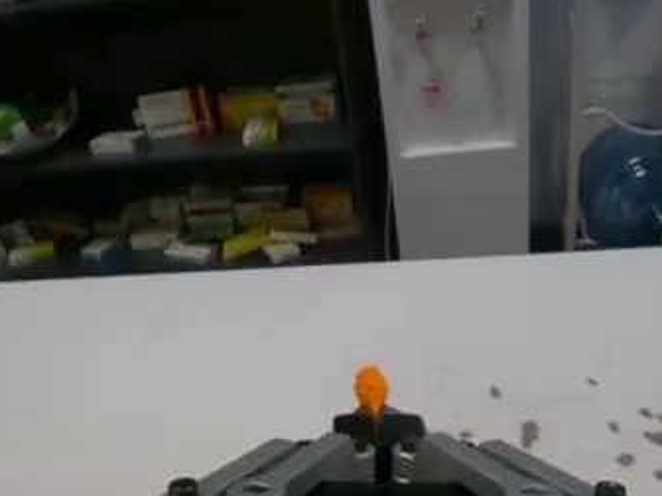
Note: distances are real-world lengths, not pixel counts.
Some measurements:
<question>how far away is the point at (158,219) from the point at (127,121)
Answer in a sentence.</question>
<answer>The distance is about 0.29 m.</answer>
<question>how far is the point at (263,126) from the point at (651,418) in real life
Tell me briefly.</question>
<answer>Estimated: 1.37 m.</answer>
<question>Estimate the camera's range to the point at (546,42). Tell me briefly.</question>
<answer>Around 1.57 m.</answer>
<question>Assess if the point at (607,56) is at a larger distance from the camera than the point at (158,219).</question>
<answer>Nope.</answer>
<question>How much distance separates the camera from the point at (127,121)? Tell me briefly.</question>
<answer>1.88 m from the camera.</answer>
